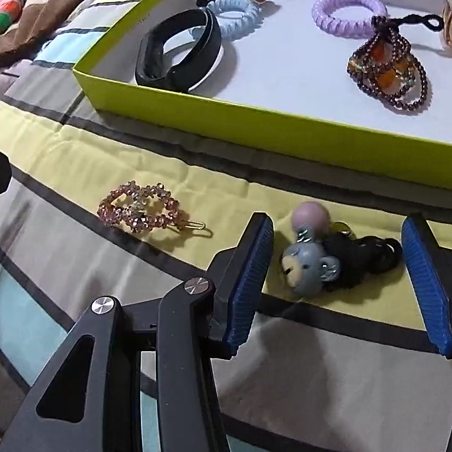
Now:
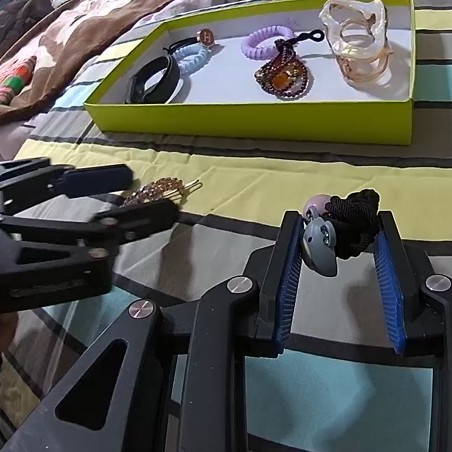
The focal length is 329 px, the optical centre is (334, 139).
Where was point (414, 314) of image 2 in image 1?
on the gripper
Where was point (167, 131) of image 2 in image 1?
[205, 133]
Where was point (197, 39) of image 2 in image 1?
out of view
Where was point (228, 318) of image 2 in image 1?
on the gripper
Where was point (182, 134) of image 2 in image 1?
[231, 143]
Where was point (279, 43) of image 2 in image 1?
[379, 22]
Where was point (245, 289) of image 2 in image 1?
on the gripper
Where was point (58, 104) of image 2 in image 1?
[43, 55]
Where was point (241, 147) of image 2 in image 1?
[339, 183]
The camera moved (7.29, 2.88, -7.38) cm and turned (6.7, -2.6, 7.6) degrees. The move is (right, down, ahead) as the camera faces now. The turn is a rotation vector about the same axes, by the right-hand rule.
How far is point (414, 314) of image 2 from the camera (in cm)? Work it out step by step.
In image 1: it moves with the camera, so can't triangulate
Estimated depth ≈ 7.0 cm
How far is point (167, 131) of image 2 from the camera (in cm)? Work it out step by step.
In image 1: (205, 133)
Lens distortion: too large to triangulate
Estimated depth ≈ 22.6 cm
